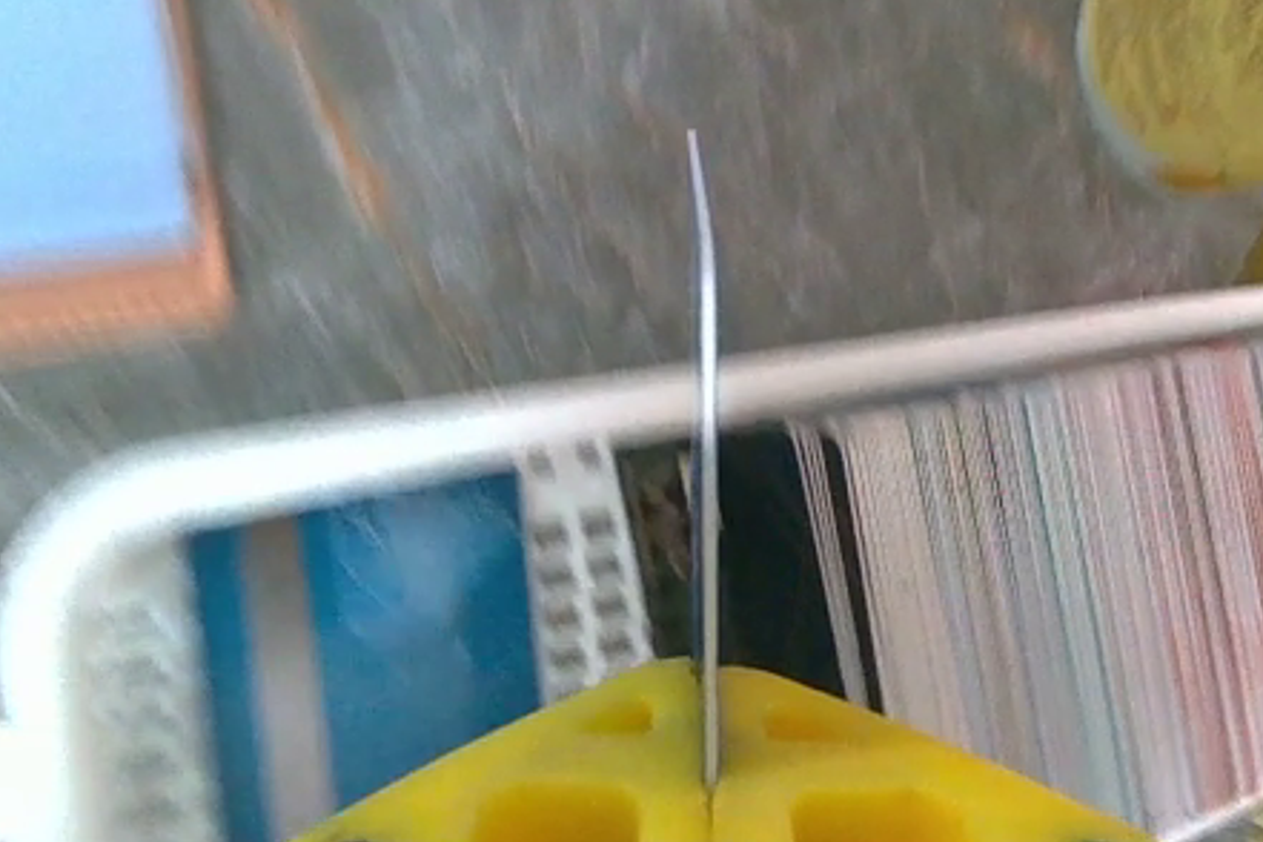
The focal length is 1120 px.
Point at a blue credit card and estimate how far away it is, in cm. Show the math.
Position in the image: (362, 625)
Endpoints: (211, 706), (535, 666)
Span in the image = √((535 − 211)² + (706 − 666)²) = 326 px
Real span ≈ 5.1 cm
Distance from the camera = focal length × real span ÷ span in the image = 1120 × 5.1 ÷ 326 = 17.5 cm
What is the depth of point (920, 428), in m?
0.18
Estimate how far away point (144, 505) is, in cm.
13.9
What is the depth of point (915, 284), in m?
0.25
